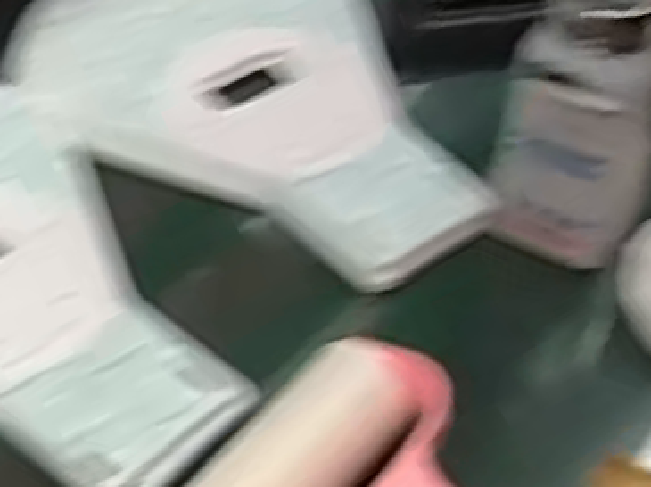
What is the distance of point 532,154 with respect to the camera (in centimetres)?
51.1

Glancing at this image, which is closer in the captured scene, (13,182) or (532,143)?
(532,143)

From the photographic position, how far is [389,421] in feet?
1.43

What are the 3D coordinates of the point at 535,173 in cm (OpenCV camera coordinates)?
(8.8, -2.9, 51.5)

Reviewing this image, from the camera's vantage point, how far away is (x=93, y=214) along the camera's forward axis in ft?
1.81

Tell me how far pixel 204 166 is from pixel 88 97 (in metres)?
0.07

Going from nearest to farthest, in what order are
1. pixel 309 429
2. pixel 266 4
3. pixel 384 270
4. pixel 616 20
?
1. pixel 309 429
2. pixel 616 20
3. pixel 384 270
4. pixel 266 4

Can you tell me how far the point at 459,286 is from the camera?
628mm

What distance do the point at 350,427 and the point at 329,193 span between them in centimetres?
16.1

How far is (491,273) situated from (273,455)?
225 mm

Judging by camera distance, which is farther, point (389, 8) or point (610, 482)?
point (389, 8)

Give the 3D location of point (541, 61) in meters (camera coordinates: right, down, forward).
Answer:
(0.085, -0.071, 0.486)

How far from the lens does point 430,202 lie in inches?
21.68

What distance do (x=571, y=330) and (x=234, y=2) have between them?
0.812 ft

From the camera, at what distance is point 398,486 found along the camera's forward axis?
403 mm

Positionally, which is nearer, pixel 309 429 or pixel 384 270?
pixel 309 429

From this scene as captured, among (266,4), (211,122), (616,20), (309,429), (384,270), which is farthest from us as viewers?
(266,4)

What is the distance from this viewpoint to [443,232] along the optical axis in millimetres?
529

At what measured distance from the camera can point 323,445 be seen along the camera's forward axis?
427 mm

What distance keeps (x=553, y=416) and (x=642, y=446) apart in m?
0.05

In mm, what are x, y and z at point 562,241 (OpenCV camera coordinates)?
(104, -1, 535)

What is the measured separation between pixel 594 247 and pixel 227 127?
0.18m

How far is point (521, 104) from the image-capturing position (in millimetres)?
501
